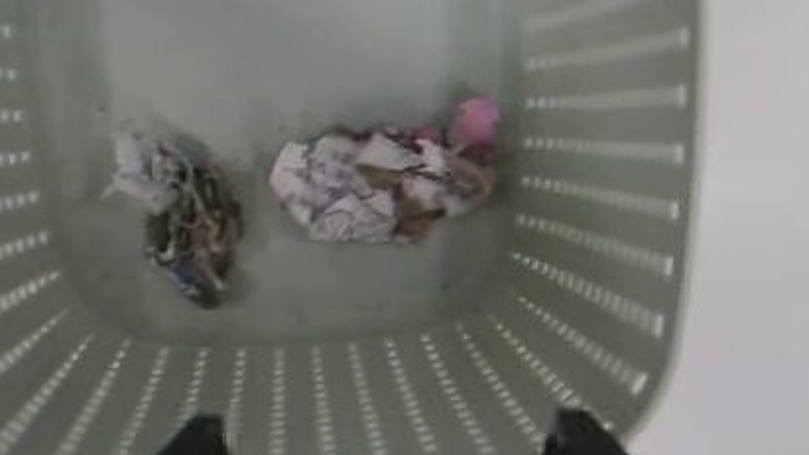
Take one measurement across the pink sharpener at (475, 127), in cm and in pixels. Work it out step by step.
True size ≈ 1.4 cm
Endpoints: (469, 149), (484, 99)
Size in pixels = √((484 − 469)² + (149 − 99)²) = 52 px
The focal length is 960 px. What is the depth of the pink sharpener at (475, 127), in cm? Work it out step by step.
Depth = focal length × true size ÷ size in pixels = 960 × 1.4 ÷ 52 = 25.8 cm
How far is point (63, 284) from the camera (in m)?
0.253
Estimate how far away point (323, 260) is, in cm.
26.7
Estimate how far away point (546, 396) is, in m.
0.213
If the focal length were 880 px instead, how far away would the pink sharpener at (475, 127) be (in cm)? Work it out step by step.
Depth = focal length × true size ÷ size in pixels = 880 × 1.4 ÷ 52 = 23.7 cm
